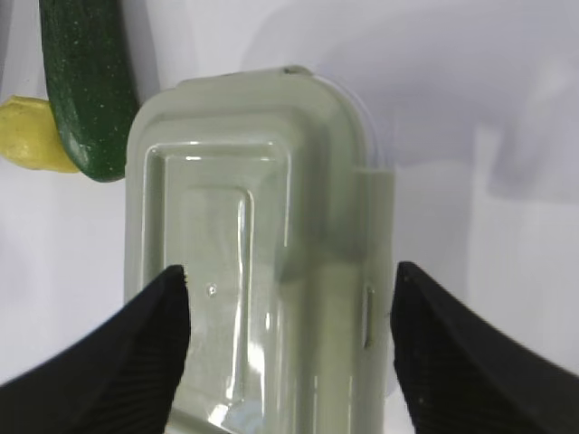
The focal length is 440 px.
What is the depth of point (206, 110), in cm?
14.4
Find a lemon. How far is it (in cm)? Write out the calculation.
Location: (31, 144)
Endpoints: (39, 99), (39, 169)
Span in pixels = 169 - 99 = 70 px
Physical span ≈ 4.0 cm
Depth = focal length * physical span / span in pixels = 440 * 4.0 / 70 = 25.1 cm
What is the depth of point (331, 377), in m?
0.130
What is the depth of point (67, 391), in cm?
6.5
